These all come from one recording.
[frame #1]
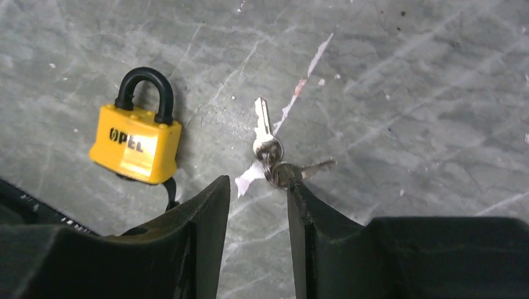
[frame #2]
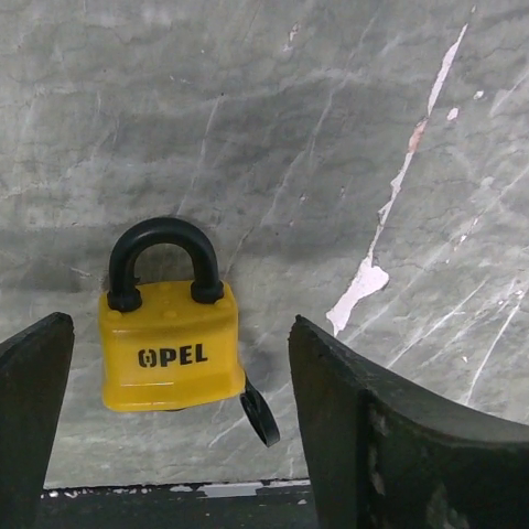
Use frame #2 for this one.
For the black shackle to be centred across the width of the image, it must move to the right.
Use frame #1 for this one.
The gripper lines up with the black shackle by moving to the left.
